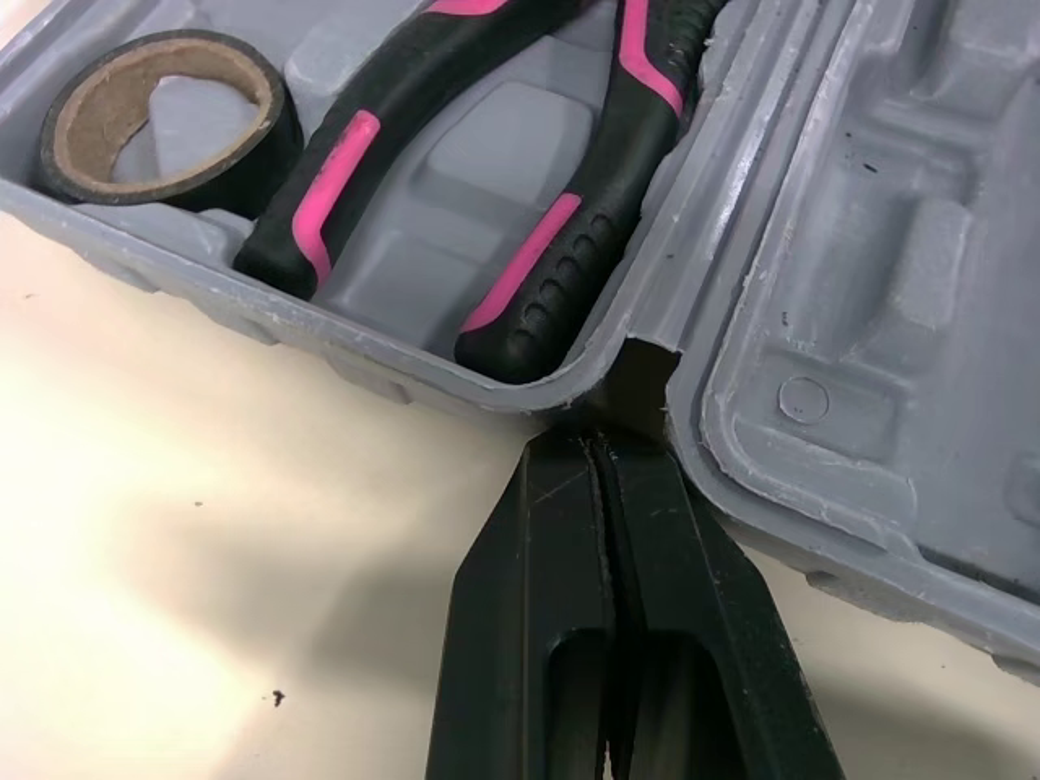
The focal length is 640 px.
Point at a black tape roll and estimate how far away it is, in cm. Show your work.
Location: (99, 112)
Edges: (50, 107), (301, 131)
Size in the image = √((301 - 50)² + (131 - 107)²) = 252 px
True size ≈ 4.2 cm
Depth = focal length × true size / size in the image = 640 × 4.2 / 252 = 10.7 cm
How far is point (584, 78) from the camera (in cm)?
11.6
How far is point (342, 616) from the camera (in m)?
0.093
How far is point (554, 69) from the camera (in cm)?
11.7
